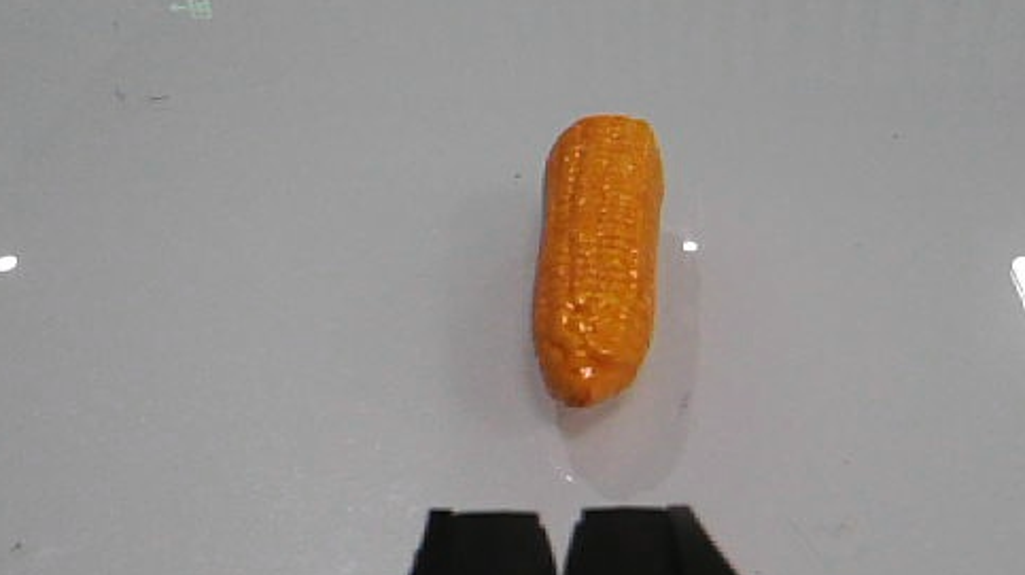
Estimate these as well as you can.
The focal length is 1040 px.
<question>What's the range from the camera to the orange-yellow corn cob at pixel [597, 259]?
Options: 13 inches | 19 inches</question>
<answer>13 inches</answer>
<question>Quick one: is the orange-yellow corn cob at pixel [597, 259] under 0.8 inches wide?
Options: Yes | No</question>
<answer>No</answer>
